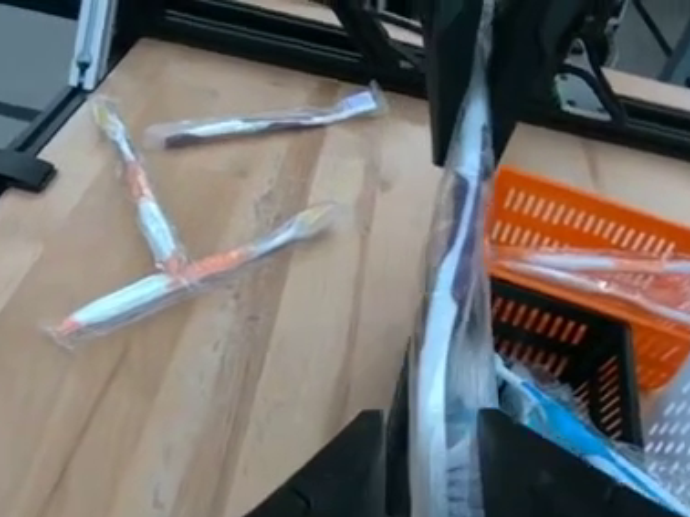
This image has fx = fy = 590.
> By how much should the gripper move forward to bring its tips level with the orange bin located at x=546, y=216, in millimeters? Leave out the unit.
300
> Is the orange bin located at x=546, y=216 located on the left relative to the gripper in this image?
No
